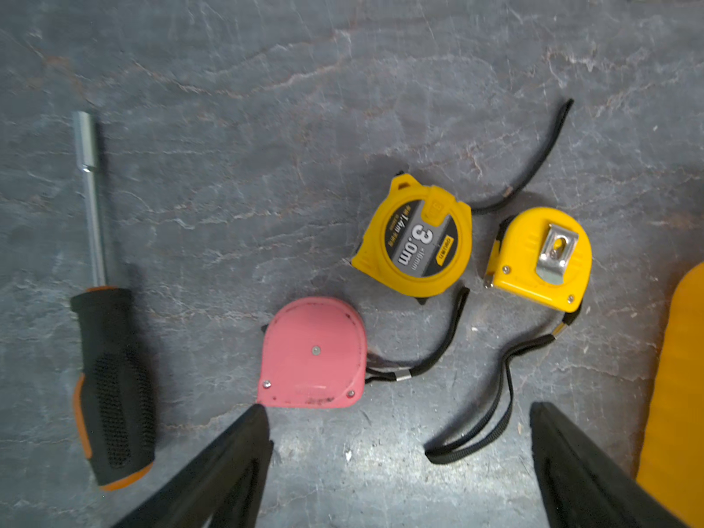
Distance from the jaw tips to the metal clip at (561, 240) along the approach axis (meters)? The along-axis distance from the fingertips to the metal clip at (561, 240) works out to 0.098 m.
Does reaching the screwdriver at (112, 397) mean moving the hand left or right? In the photo, the screwdriver at (112, 397) is found to the left of the gripper.
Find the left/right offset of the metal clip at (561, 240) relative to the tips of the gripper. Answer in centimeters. The left/right gap between the gripper fingers and the metal clip at (561, 240) measures 9.7 cm right.
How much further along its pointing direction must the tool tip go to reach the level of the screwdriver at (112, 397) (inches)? In the gripper's forward direction, the gap from the tips to the screwdriver at (112, 397) measures 1.6 in.
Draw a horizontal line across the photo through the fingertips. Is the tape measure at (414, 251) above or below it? In the photo, the tape measure at (414, 251) is above the fingertips.
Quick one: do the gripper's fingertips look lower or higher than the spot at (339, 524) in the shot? The gripper's fingertips are higher in the shot.
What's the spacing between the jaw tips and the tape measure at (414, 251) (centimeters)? The straight-line distance between the gripper tips and the tape measure at (414, 251) is 8.5 cm.
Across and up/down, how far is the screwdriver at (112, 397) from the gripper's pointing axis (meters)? The alignment correction needed for the screwdriver at (112, 397) in the gripper's frame is 0.143 m left and 0.038 m down.
